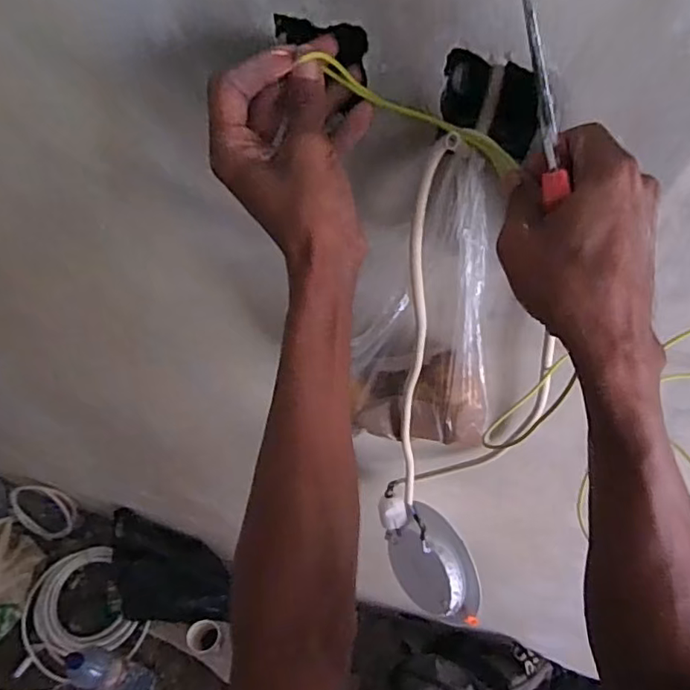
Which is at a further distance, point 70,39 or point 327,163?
point 70,39

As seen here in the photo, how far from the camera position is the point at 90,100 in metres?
0.478

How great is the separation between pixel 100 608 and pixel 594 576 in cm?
151.2

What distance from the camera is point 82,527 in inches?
60.35

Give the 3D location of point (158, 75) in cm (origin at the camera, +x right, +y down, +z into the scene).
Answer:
(-12.3, -17.9, 43.4)

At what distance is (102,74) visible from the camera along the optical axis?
45.8 centimetres

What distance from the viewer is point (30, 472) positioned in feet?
4.801

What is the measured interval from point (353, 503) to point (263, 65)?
266mm

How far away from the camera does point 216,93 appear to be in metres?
0.357

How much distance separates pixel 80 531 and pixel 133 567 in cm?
21.6

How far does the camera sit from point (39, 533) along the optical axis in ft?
5.202

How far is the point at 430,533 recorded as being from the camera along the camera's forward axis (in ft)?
2.238

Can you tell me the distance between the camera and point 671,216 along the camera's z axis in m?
0.339

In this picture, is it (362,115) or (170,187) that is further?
(170,187)

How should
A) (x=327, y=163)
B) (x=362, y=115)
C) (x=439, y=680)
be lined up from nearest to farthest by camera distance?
(x=327, y=163), (x=362, y=115), (x=439, y=680)

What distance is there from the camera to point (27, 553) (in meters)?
1.534

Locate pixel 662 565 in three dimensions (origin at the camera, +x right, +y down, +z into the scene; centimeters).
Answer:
(17.4, 12.0, 27.6)

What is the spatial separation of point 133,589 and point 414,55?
56.28 inches

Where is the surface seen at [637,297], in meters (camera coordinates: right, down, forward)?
(0.144, -0.023, 0.265)

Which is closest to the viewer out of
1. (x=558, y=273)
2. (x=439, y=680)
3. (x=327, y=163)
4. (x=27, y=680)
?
(x=558, y=273)

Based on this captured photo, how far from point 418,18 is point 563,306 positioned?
0.178 metres

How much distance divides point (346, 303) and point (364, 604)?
1.227m

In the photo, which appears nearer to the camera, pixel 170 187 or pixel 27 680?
pixel 170 187
